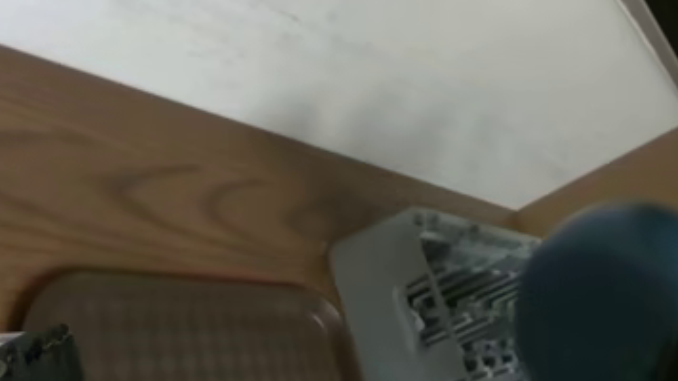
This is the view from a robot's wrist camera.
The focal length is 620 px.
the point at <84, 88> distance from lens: 0.499 meters
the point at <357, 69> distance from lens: 0.618 meters
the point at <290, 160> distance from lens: 0.678 meters
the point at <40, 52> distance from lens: 0.474 meters
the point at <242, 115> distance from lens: 0.630 meters
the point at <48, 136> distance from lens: 0.451 meters
